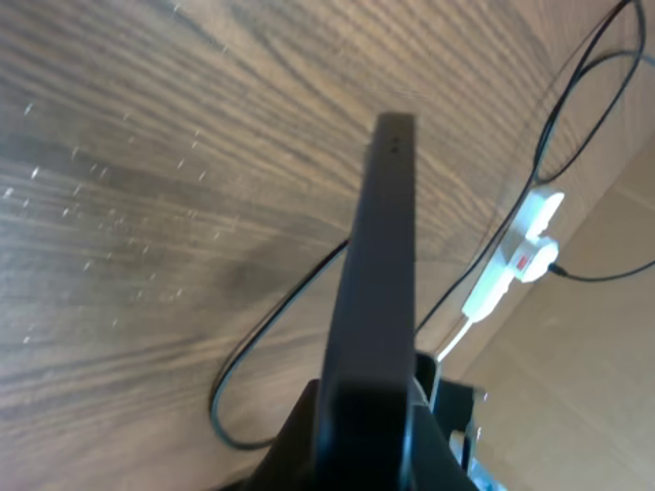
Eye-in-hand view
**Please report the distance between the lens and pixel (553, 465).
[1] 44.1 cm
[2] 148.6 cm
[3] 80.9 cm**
[3] 80.9 cm

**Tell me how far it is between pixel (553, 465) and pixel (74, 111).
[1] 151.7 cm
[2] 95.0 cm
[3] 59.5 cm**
[2] 95.0 cm

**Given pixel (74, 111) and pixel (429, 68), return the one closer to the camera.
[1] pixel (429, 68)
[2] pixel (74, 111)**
[2] pixel (74, 111)

